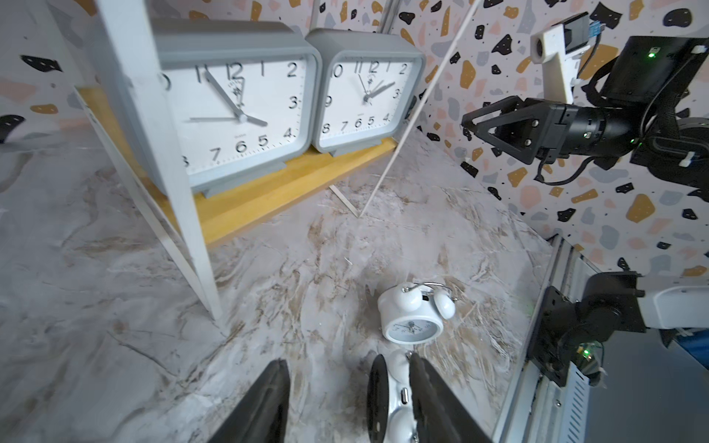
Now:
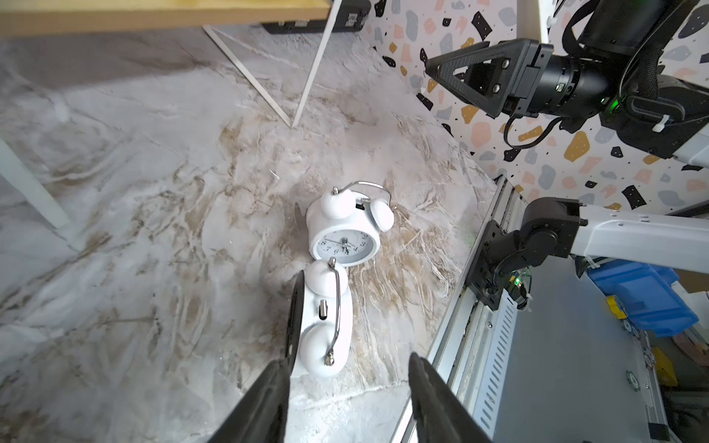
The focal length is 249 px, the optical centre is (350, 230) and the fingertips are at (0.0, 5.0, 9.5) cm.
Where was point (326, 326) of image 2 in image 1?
[408, 411]
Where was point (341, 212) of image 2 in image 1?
[411, 307]
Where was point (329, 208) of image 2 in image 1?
[402, 303]
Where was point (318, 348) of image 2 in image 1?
[404, 431]
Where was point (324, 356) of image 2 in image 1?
[410, 438]
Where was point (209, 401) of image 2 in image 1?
out of view
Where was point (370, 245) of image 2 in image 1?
[434, 329]
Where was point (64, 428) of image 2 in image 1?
out of view
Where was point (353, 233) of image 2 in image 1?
[420, 321]
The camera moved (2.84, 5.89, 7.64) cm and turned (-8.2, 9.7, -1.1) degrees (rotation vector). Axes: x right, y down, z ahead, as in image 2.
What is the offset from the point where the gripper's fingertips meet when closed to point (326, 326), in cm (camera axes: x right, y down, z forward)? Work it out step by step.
In image 1: (408, 411)
Lens distortion: small
Corrected for the turn = (408, 411) rotated by (8.2, -9.7, 1.1) degrees = (359, 359)
Shift in x = 359 - 326 = 33 px
Pixels from centre = 359 - 350 = 9 px
Depth = (focal length * move right - pixels from centre * move ahead) / shift = (249 * 2.84 - 9 * 7.64) / 33 = (707.16 - 68.76) / 33 = 638.4 / 33 = 19.3 cm
Right of the camera ~ -1.9 cm
Down from the camera ~ 7.0 cm
From the fingertips = (right, down, depth) - fingertips = (-1.9, 7.0, 19.3) - (0.0, 5.0, 9.5) = (-1.9, 2.0, 9.8) cm
If I closed now, would that point be between the fingertips? no
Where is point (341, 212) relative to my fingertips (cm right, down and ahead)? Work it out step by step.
In image 1: (411, 307)
Lens distortion: small, but non-square pixels can throw off triangulation
Depth by eye ~ 24.3 cm
Right of the camera ~ -0.9 cm
Down from the camera ~ -1.6 cm
From the fingertips = (right, down, depth) - fingertips = (-0.9, -1.6, 24.3) - (0.0, 5.0, 9.5) = (-0.9, -6.6, 14.8) cm
If I closed now, would that point be between the fingertips? no
